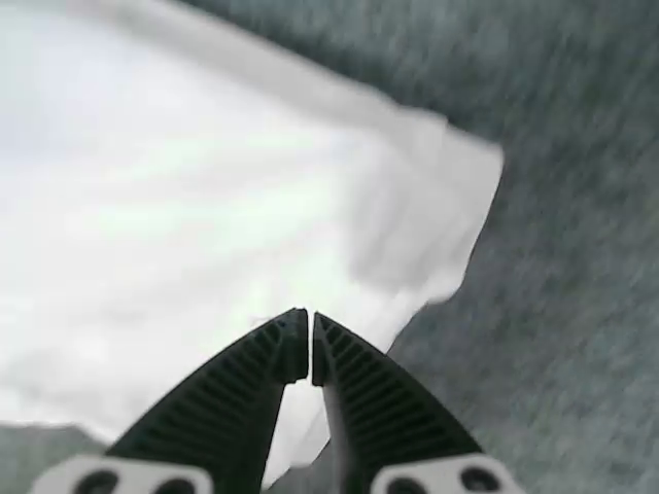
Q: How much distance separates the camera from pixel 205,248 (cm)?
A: About 17.2 cm from the camera.
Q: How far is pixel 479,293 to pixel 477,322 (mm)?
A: Close to 13 mm.
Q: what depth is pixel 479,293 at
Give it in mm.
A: The camera is 180 mm from pixel 479,293.
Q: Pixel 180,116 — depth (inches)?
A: The depth is 5.9 in.
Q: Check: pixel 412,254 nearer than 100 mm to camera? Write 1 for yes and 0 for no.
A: 0
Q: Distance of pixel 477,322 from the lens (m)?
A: Looks like 0.185 m.
